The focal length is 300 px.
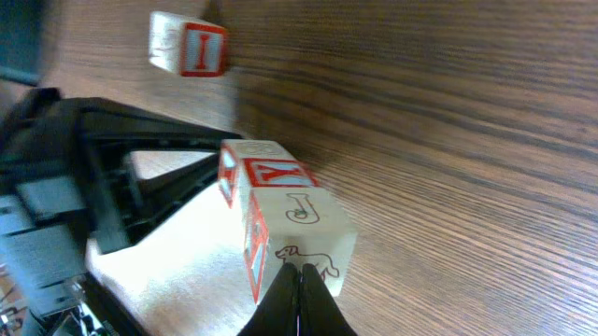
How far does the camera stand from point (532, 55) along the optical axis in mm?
102

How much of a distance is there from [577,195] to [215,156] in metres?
0.16

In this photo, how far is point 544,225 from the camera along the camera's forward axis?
0.11m

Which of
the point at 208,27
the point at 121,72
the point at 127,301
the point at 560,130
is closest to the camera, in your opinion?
the point at 560,130

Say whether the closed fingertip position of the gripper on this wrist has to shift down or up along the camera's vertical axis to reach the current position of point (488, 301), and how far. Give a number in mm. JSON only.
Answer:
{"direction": "down", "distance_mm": 21}

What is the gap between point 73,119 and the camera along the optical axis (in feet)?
0.42

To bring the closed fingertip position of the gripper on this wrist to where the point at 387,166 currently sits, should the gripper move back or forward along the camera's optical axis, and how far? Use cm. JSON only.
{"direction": "forward", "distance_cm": 4.6}

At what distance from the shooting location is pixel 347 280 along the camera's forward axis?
16.9 cm

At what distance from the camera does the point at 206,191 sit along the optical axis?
23.4 centimetres

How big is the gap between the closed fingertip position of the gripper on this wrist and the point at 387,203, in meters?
0.07

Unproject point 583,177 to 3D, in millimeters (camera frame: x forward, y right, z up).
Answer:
(100, 95, -4)

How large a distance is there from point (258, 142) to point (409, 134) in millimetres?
78

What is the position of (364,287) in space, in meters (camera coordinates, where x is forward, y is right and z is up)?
(0.162, 0.037, -0.064)

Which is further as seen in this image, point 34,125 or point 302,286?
point 34,125

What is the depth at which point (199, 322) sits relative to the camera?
285 mm

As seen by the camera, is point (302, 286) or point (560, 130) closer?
point (302, 286)

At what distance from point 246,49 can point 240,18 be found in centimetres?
1.8

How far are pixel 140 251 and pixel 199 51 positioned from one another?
0.842ft

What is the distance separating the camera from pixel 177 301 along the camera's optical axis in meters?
0.30

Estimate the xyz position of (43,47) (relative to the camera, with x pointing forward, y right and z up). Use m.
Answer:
(0.115, -0.097, 0.046)

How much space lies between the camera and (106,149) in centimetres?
13.1

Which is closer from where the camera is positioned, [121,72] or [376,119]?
[376,119]

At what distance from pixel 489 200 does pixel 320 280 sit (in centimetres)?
8.1

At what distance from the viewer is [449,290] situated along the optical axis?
0.440 ft

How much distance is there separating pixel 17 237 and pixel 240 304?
163 mm

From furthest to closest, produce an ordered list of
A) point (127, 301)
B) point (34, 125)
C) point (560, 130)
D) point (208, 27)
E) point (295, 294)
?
point (127, 301)
point (208, 27)
point (34, 125)
point (560, 130)
point (295, 294)

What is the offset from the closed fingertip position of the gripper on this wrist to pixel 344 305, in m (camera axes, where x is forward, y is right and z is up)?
(0.078, 0.028, -0.045)
